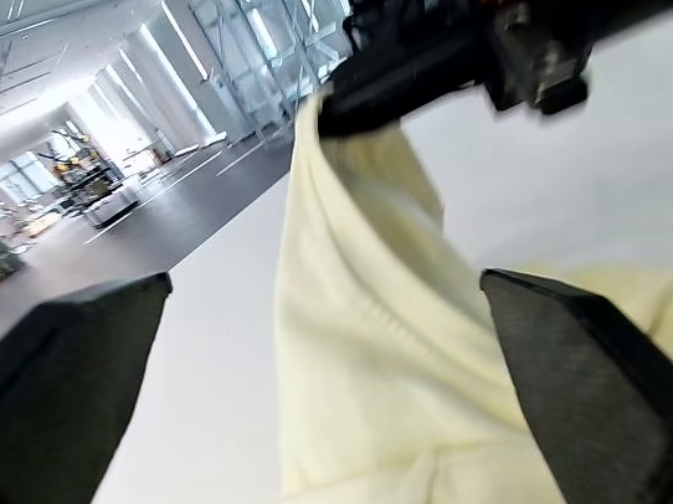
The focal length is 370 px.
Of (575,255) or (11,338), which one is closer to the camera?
(11,338)

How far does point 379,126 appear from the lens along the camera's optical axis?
7.04 inches

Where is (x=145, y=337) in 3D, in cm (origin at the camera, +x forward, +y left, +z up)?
(8.8, 4.4, -2.0)

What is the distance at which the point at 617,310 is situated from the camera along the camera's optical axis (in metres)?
0.059

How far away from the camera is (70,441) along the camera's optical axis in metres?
0.061

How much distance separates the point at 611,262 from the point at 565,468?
207 mm

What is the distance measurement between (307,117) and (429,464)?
0.561ft

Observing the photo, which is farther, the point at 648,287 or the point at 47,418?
the point at 648,287

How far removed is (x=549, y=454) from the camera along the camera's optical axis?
67 mm

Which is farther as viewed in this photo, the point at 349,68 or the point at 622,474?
the point at 349,68

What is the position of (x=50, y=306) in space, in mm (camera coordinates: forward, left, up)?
(66, 49, -9)

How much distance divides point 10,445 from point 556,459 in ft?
0.280

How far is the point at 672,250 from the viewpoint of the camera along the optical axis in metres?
0.207

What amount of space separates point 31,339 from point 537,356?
3.44 inches

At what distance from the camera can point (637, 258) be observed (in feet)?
0.703

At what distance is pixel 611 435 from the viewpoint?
5.1cm

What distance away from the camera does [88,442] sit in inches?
2.57

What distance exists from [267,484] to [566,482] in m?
0.193

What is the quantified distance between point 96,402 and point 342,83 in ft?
0.513

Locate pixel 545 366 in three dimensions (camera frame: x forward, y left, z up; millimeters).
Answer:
(68, -40, -22)

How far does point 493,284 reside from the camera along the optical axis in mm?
89
